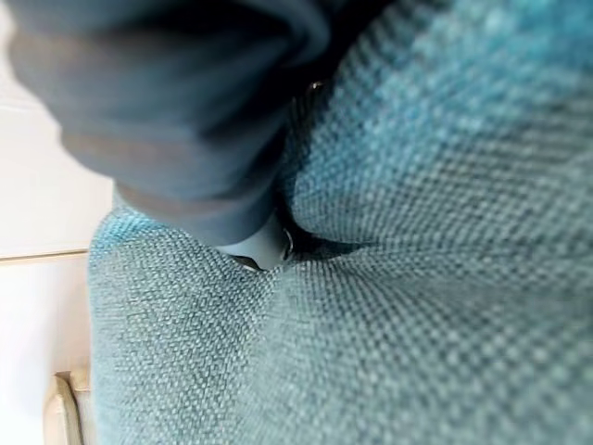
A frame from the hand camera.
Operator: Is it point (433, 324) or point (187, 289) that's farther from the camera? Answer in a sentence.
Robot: Point (187, 289) is deeper.
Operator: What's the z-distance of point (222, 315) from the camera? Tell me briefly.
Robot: 9.5 centimetres from the camera.
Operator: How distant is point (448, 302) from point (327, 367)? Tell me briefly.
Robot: Roughly 3.2 centimetres in a straight line.
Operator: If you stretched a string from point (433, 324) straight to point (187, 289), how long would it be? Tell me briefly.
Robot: Approximately 7.4 centimetres.
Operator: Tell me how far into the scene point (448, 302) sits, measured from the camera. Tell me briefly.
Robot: 6.3 centimetres, roughly.
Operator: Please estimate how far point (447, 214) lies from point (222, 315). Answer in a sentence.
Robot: I get 7.0 centimetres.
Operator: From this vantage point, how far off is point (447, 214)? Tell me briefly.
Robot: 6.6 centimetres from the camera.
